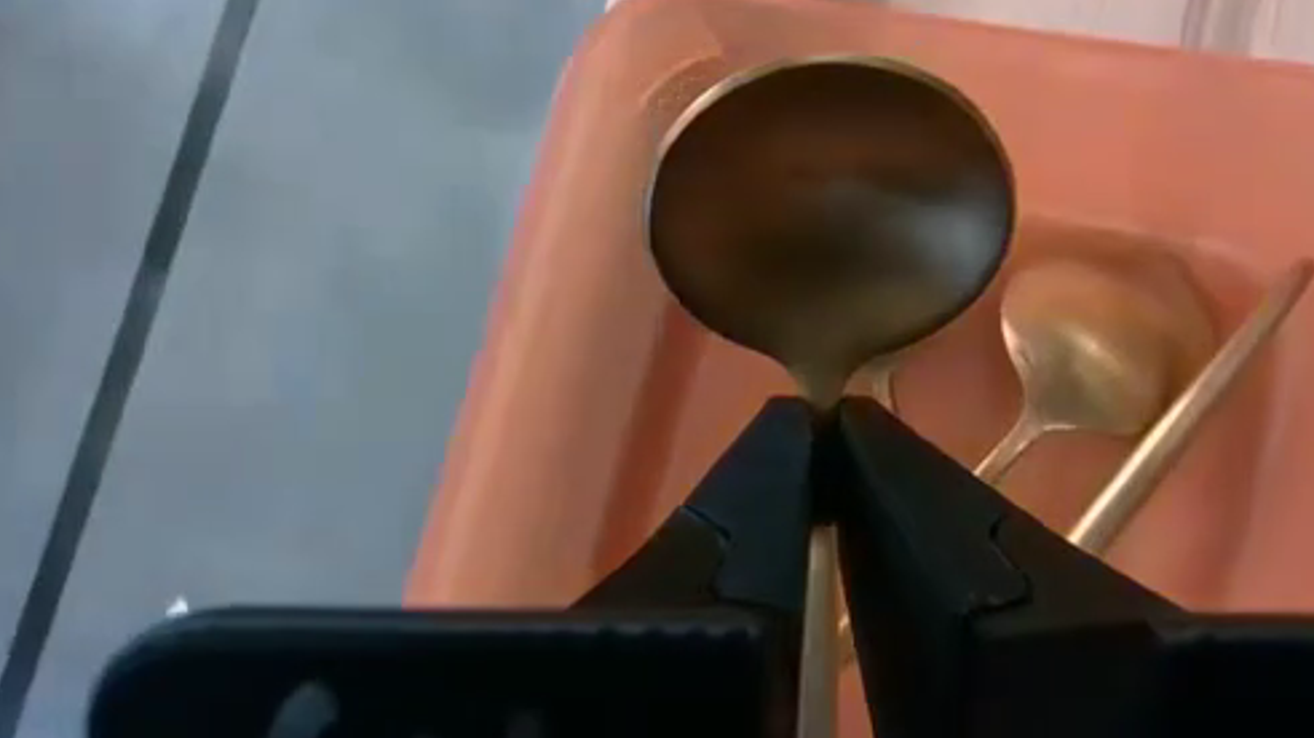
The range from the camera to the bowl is 182 millimetres.
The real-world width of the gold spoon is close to 39 millimetres.
